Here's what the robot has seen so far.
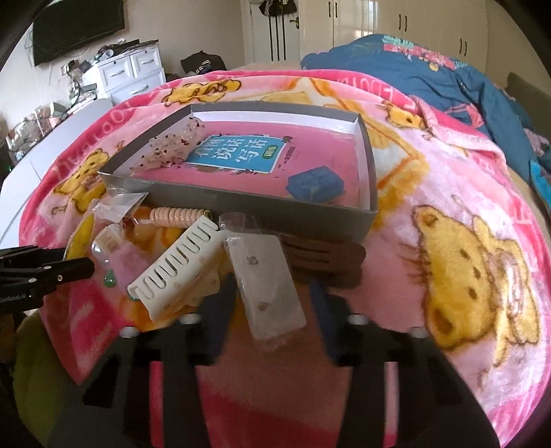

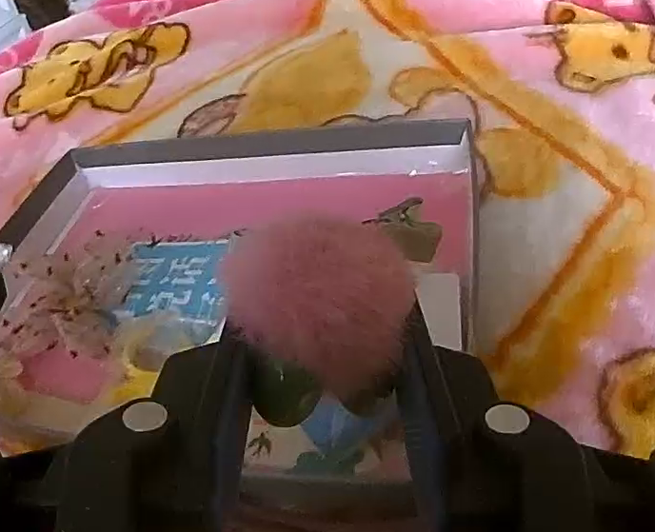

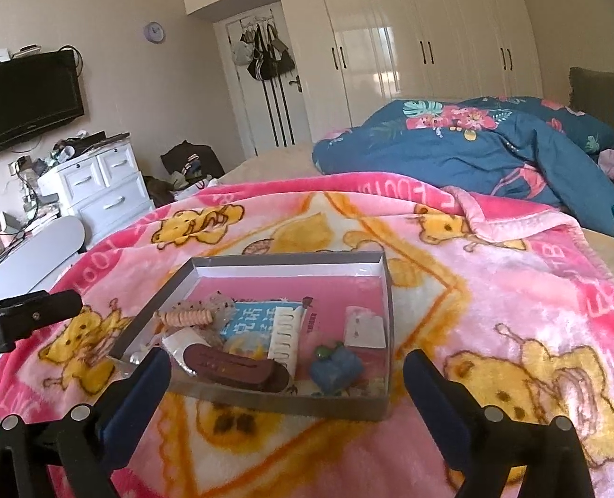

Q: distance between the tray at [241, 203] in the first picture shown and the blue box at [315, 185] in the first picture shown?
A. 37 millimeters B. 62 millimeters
B
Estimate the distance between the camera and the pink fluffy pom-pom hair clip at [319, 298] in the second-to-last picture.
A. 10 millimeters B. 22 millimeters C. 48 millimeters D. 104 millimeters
D
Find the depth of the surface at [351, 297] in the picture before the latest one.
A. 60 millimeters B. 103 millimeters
B
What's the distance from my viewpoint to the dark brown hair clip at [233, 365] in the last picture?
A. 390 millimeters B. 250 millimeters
B
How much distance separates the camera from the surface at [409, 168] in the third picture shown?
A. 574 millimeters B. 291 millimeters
A
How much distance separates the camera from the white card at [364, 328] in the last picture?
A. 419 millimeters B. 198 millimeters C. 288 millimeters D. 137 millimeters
C
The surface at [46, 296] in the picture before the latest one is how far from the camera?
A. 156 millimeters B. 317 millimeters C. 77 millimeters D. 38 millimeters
B
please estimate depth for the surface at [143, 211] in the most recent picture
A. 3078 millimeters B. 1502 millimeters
B
